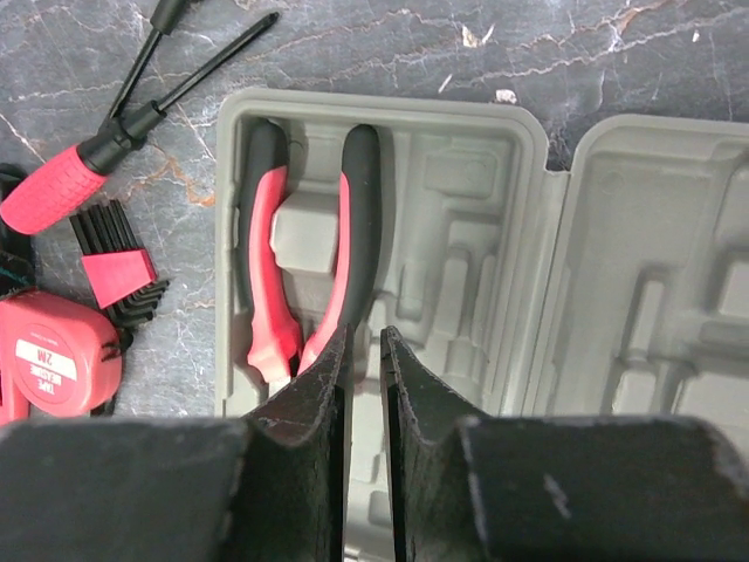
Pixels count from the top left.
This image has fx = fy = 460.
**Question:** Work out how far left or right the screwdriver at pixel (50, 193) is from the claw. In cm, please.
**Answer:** left 14.3

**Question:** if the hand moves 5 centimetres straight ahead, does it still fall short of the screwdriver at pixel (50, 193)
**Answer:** Yes.

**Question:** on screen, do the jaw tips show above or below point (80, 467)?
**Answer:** Above.

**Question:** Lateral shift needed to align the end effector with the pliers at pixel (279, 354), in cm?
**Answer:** left 3.7

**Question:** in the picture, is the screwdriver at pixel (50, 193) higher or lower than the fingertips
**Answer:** Higher.

